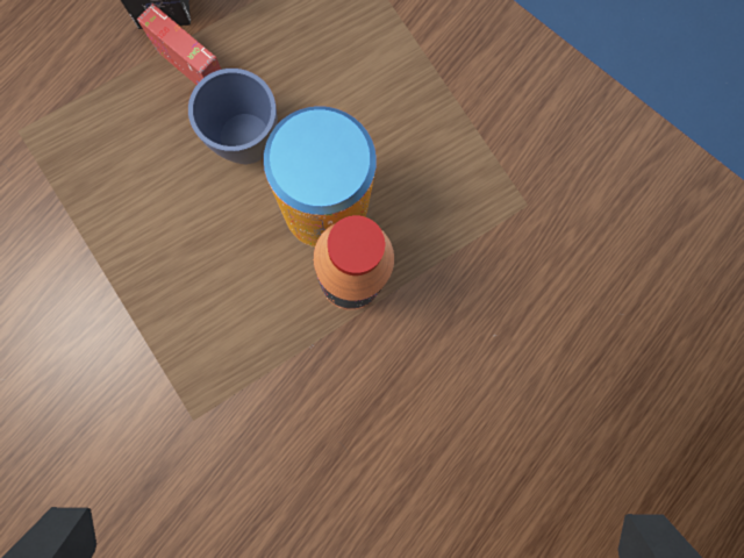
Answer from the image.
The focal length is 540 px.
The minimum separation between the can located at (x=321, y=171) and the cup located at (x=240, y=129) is 0.9 inches.
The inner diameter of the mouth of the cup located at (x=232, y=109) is 2.2 inches.
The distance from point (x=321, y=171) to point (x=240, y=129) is 6.1 inches.
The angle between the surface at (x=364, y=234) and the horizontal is 0°.
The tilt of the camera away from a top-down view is 8°.
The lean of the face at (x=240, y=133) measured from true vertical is 90°.
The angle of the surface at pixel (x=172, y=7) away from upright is 0°.
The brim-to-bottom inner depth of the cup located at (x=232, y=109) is 2.0 inches.
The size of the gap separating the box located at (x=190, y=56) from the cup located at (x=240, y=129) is 0.4 inches.
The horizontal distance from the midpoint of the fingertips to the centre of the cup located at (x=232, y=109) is 8.5 inches.
